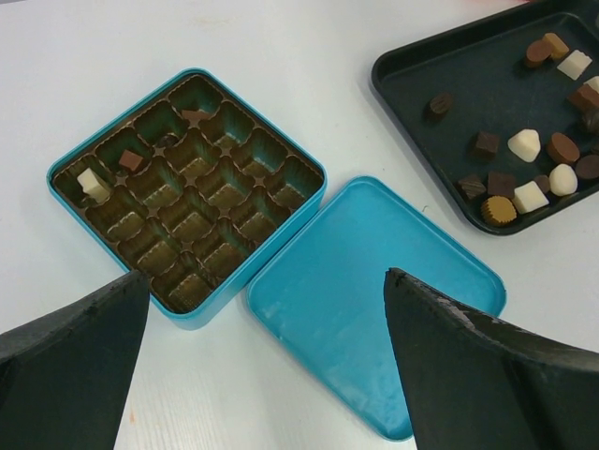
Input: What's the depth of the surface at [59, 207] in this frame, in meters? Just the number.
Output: 0.375
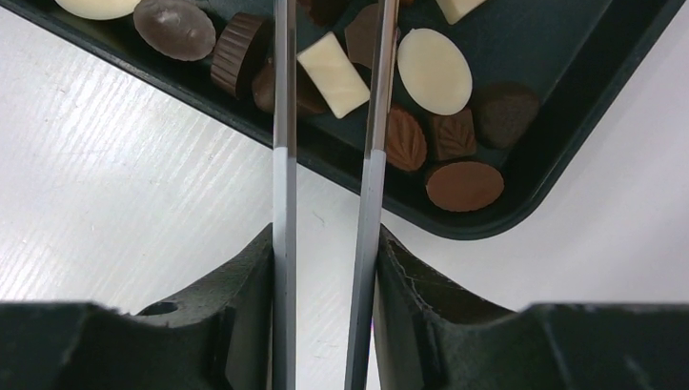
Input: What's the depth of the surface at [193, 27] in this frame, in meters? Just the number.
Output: 0.169
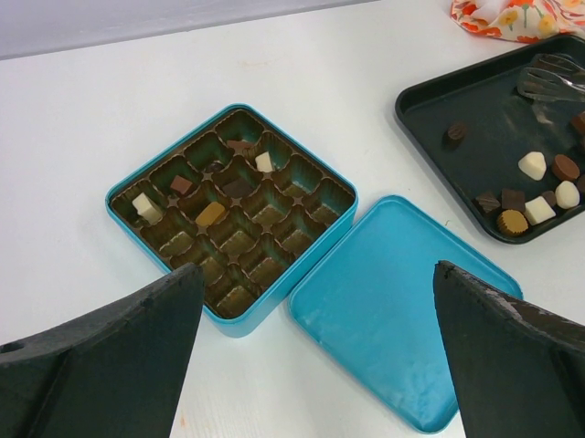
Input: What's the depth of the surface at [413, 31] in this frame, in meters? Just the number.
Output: 0.586
